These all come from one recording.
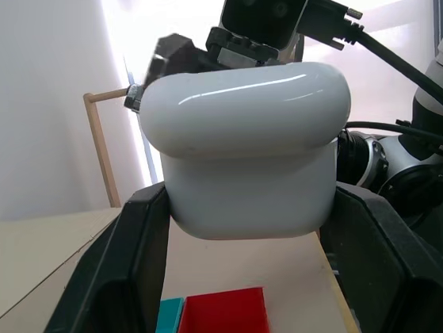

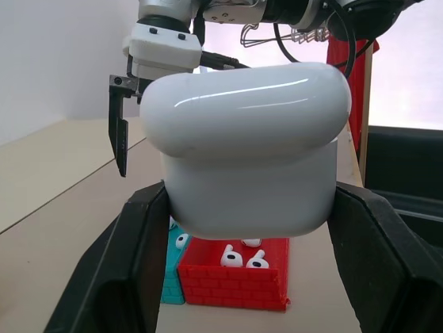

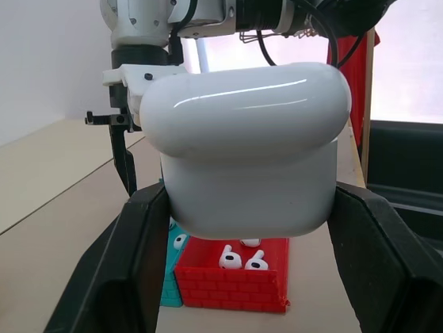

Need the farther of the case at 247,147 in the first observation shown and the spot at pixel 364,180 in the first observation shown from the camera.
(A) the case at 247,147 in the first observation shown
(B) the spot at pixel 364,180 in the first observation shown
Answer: (B) the spot at pixel 364,180 in the first observation shown
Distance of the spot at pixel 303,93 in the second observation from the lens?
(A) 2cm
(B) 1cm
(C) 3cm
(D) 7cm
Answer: (D) 7cm
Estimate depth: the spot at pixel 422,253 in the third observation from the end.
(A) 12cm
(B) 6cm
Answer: (B) 6cm
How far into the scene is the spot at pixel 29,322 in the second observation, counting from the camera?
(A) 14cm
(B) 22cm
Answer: (B) 22cm
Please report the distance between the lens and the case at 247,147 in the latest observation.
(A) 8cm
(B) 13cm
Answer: (A) 8cm
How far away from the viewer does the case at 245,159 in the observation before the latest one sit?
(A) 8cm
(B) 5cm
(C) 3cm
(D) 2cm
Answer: (A) 8cm
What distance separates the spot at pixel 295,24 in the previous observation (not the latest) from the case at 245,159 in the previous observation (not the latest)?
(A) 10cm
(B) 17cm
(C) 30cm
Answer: (C) 30cm
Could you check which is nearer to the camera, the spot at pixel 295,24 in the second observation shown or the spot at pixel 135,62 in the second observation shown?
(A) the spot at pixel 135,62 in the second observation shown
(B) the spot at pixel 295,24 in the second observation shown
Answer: (A) the spot at pixel 135,62 in the second observation shown
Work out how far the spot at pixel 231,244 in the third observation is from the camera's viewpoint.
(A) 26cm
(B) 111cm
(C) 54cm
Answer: (A) 26cm
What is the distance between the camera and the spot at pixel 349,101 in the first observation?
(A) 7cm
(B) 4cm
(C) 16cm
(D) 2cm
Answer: (A) 7cm
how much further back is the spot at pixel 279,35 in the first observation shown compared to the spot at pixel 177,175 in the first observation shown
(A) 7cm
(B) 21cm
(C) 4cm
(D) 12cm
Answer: (A) 7cm
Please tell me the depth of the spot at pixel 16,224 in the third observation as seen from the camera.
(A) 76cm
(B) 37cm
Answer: (B) 37cm
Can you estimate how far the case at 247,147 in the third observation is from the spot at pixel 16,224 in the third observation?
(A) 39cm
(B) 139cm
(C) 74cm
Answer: (A) 39cm
